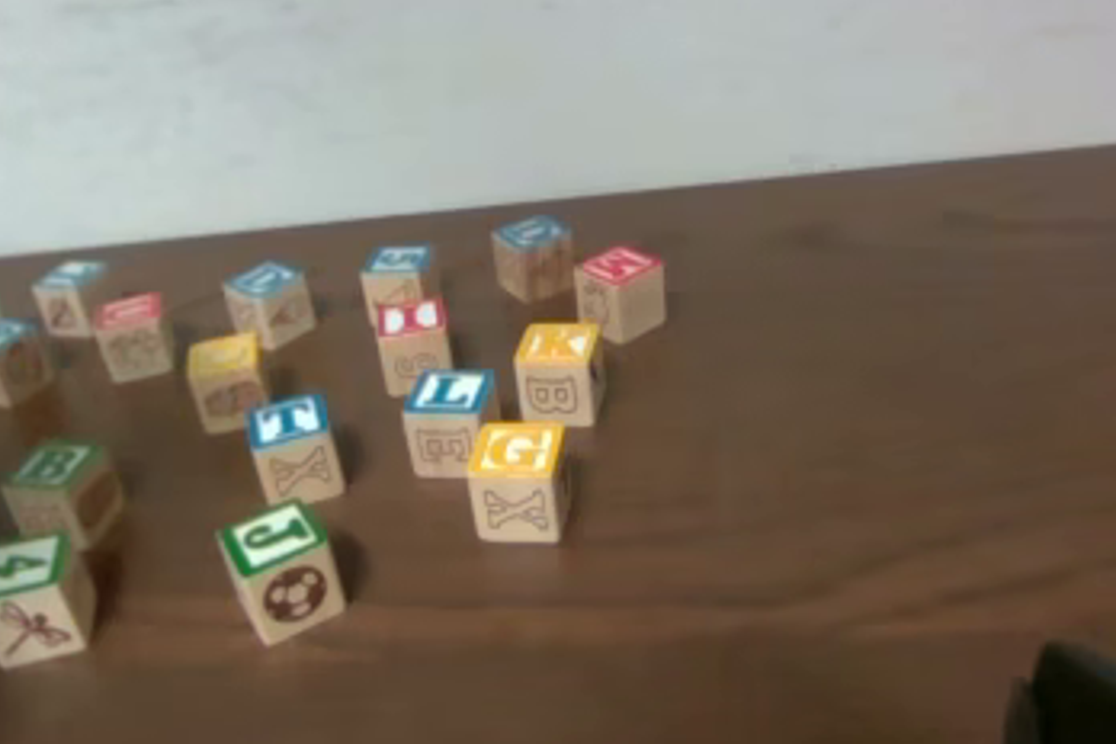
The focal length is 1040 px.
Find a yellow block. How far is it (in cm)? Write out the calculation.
Pixel: (521, 447)
Edge pixels: (473, 450), (559, 450)
Size in pixels = 559 − 473 = 86 px
True size ≈ 3.0 cm
Distance = focal length × true size ÷ size in pixels = 1040 × 3.0 ÷ 86 = 36.3 cm
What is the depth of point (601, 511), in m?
0.370
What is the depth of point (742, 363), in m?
0.435
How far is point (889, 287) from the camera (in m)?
0.472
